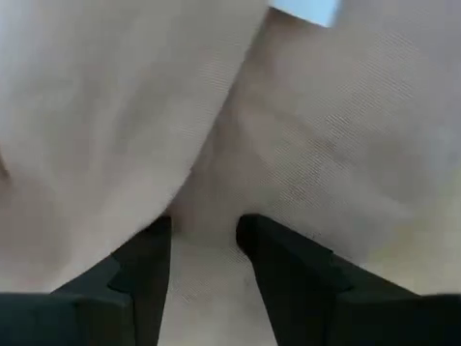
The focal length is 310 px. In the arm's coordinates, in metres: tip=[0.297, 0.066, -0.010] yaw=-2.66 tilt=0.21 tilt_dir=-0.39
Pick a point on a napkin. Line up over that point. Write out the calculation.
Napkin: pixel (201, 209)
Going straight down, the gripper lands at: (213, 231)
Offset right in the picture ≈ -0.004 m
Offset up in the picture ≈ 0.010 m
Picture right, in the arm's axes = (cos(yaw), sin(yaw)) = (cos(-2.66), sin(-2.66)) = (-0.886, -0.463)
Picture up, in the arm's axes = (-sin(yaw), cos(yaw)) = (0.463, -0.886)
Move = offset right · picture right + offset up · picture up = -0.004 · (-0.886, -0.463) + 0.010 · (0.463, -0.886) = (0.008, -0.007) m
Target = tip + move = (0.297, 0.066) + (0.008, -0.007) = (0.305, 0.059) m
Length of the move = √(0.008² + (-0.007)²) = 0.011 m
Lined up before the move (within 0.02 m)? 0.011 < 0.02, so yes
